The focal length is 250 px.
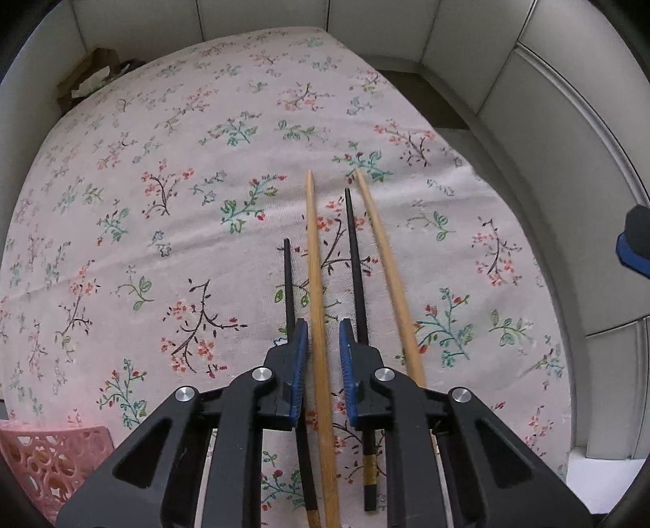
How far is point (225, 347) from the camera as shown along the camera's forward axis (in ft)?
0.397

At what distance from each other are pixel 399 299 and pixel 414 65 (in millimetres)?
1078

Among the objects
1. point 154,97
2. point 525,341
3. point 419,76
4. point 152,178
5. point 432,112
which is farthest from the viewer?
point 419,76

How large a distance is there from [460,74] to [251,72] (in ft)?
2.537

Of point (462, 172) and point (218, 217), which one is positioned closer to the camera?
point (218, 217)

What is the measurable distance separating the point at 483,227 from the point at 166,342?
224 millimetres

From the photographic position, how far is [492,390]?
4.56 inches

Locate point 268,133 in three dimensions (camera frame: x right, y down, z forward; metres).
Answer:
(-0.045, -0.106, 0.177)

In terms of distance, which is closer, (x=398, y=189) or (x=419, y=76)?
(x=398, y=189)

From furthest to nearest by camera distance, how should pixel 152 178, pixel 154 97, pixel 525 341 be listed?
pixel 154 97 > pixel 152 178 > pixel 525 341

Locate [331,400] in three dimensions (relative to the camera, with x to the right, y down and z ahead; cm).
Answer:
(0.3, 6.8, 11.5)

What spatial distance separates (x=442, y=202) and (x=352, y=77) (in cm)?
17.8

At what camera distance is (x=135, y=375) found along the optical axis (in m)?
0.108

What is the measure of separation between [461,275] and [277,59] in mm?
308

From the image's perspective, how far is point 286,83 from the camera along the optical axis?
0.204 m

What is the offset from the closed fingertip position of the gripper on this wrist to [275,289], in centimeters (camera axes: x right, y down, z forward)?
(-2.7, -2.2, 0.4)

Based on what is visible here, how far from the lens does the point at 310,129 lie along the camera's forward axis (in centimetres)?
18.0

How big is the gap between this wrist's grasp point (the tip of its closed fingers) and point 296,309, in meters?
0.019

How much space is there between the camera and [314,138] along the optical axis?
0.177 meters

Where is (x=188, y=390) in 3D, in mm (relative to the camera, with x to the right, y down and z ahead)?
(-44, 40, 64)

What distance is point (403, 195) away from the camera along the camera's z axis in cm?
16.1

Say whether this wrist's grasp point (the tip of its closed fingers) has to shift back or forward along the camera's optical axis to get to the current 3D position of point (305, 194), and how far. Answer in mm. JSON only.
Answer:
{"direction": "forward", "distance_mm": 27}

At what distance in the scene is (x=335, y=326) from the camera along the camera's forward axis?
0.129 meters

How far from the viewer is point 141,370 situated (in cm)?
11.0

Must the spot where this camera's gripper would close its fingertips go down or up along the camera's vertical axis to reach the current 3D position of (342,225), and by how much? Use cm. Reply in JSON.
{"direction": "up", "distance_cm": 5.9}

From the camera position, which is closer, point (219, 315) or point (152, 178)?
point (219, 315)

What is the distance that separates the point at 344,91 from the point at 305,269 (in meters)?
0.190
